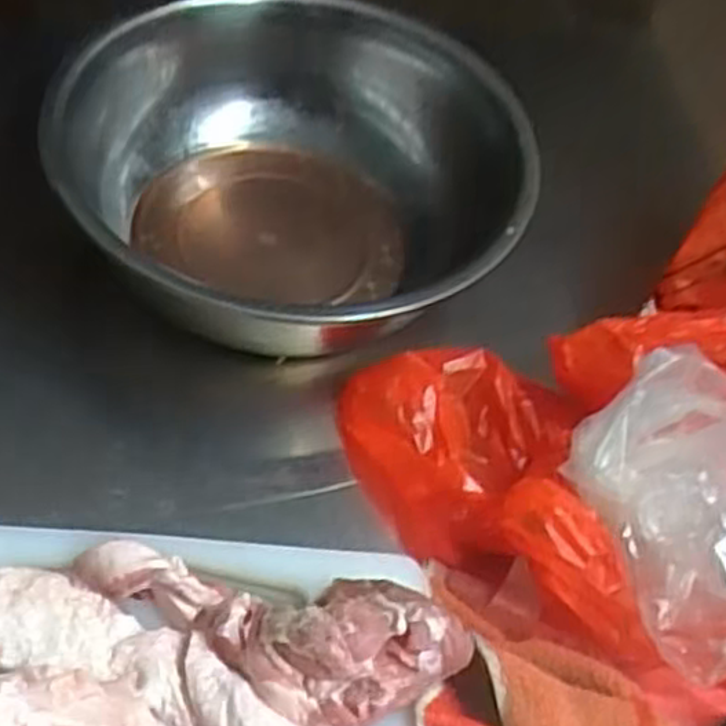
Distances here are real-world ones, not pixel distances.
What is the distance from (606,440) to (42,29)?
500 millimetres

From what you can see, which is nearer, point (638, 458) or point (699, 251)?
point (638, 458)

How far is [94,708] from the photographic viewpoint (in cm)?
46.1

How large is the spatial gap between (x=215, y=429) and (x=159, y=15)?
302mm

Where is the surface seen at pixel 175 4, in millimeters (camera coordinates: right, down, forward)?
(-141, -255, 718)

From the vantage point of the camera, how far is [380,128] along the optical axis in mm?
781

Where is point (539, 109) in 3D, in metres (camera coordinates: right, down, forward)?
(0.169, -0.248, 1.056)

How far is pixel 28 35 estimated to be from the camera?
71.9 centimetres

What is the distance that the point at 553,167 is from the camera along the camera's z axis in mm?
1127

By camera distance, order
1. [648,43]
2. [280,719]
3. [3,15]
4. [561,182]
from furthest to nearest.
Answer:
[561,182], [648,43], [3,15], [280,719]

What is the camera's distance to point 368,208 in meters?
0.773

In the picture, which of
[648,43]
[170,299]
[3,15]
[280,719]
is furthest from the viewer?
[648,43]

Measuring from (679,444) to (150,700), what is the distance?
0.317m

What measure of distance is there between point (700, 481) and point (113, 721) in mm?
342

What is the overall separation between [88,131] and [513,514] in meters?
0.448

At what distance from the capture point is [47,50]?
73.8cm

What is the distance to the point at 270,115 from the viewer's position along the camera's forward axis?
2.607 feet

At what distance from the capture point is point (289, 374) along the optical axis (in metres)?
0.715

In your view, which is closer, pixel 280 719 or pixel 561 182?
pixel 280 719

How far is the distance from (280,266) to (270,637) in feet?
1.157

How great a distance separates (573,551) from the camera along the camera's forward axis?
54.4 cm

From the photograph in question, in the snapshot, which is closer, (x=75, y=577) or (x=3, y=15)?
(x=75, y=577)

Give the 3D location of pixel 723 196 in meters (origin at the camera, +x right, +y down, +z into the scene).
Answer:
(0.226, -0.100, 0.684)
